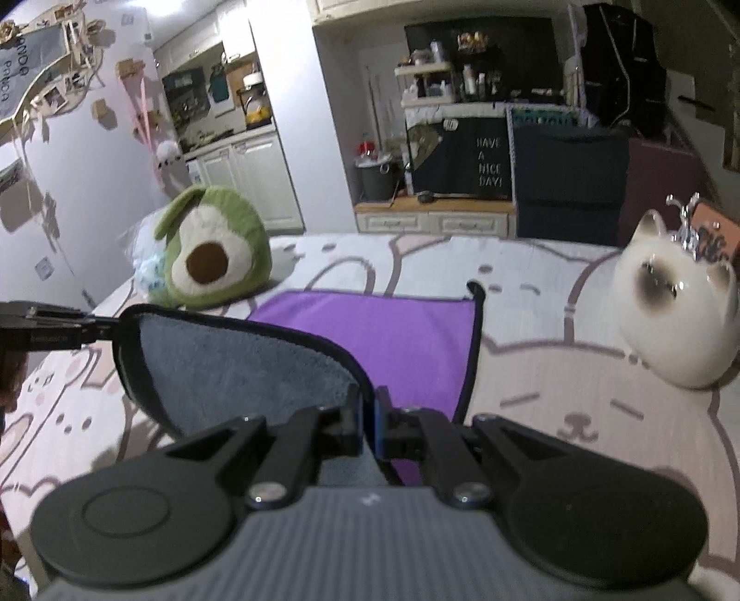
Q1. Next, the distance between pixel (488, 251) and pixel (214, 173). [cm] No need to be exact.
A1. 269 centimetres

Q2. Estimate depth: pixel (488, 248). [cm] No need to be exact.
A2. 47 centimetres

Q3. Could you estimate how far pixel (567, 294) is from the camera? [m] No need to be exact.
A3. 0.36 metres

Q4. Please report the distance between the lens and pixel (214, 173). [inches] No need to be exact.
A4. 97 inches

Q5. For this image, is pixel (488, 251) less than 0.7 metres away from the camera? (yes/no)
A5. yes

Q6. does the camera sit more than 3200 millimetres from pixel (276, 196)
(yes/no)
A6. no

